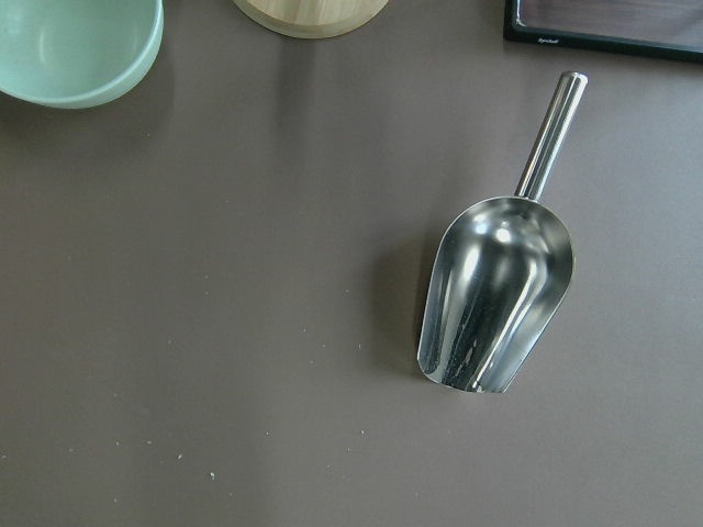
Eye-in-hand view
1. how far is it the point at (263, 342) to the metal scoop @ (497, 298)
0.176 m.
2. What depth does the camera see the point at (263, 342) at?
0.378 m.
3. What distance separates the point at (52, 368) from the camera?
0.366 m.
